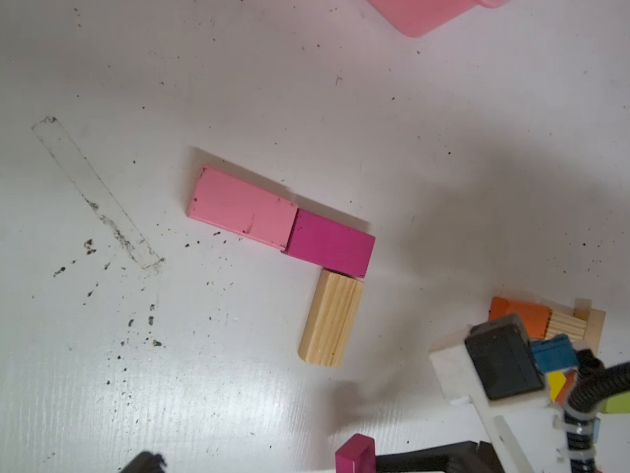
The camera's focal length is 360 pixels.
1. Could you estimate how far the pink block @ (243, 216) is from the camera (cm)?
The pink block @ (243, 216) has a depth from the camera of 20.5 centimetres.
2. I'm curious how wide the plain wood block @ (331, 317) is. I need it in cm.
Width-wise, the plain wood block @ (331, 317) comes in at 3.3 centimetres.
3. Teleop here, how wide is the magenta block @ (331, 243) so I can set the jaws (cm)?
From the image, the width of the magenta block @ (331, 243) is estimated at 2.9 centimetres.
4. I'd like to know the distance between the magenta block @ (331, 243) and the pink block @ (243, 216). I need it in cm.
The magenta block @ (331, 243) and the pink block @ (243, 216) are 6.0 centimetres apart.
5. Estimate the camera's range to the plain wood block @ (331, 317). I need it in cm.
From where the picture was taken, the plain wood block @ (331, 317) is about 24.1 centimetres away.
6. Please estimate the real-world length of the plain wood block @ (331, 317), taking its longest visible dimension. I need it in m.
Based on the photo, the length of the plain wood block @ (331, 317) is estimated at 0.060 metres.
